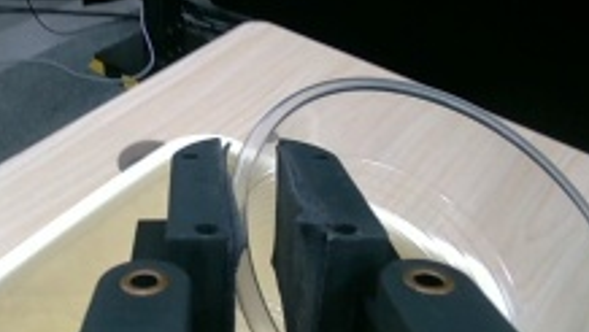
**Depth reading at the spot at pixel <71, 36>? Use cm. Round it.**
180 cm.

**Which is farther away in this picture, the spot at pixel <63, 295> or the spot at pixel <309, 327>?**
The spot at pixel <63, 295>.

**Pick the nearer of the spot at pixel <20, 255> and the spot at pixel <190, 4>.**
The spot at pixel <20, 255>.

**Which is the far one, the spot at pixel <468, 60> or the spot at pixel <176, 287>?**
The spot at pixel <468, 60>.

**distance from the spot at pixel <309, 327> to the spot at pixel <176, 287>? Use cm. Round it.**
2 cm.

